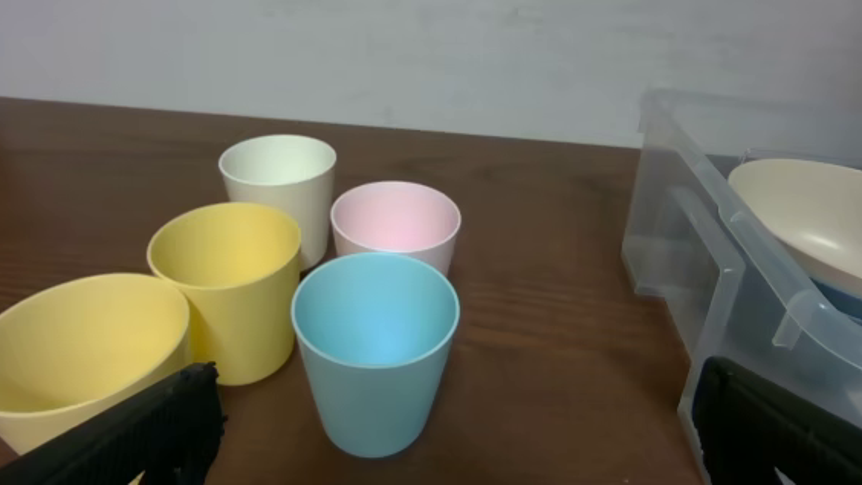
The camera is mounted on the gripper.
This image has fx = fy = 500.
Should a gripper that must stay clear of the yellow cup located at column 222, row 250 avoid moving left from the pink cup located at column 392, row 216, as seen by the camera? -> Yes
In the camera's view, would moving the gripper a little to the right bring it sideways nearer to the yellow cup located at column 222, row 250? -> No
